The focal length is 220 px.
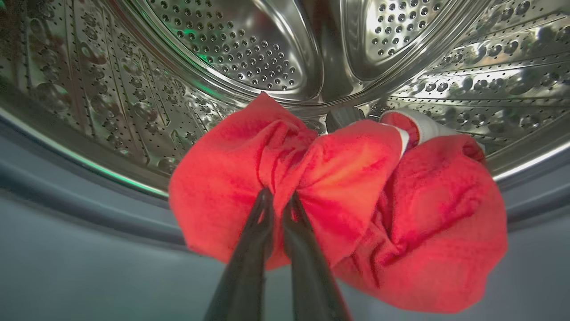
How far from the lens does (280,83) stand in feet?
1.229

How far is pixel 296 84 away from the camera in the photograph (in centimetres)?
37.5

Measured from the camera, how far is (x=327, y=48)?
330mm

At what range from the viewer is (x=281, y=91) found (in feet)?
1.255

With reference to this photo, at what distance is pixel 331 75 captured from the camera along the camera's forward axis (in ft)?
1.173

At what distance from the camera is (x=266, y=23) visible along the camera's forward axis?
307 mm

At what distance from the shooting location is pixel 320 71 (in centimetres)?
35.6

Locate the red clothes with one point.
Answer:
[356,187]
